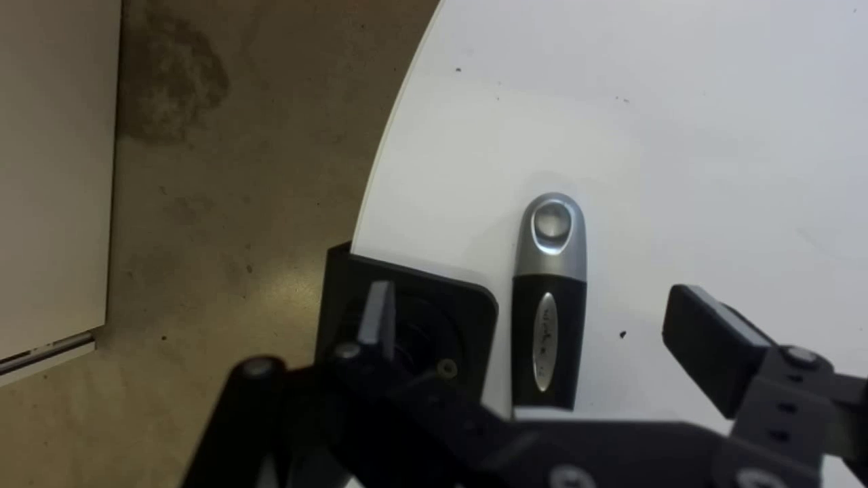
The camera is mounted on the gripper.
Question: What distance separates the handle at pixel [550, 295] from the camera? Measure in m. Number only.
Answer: 0.193

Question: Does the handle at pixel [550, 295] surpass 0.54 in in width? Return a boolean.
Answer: true

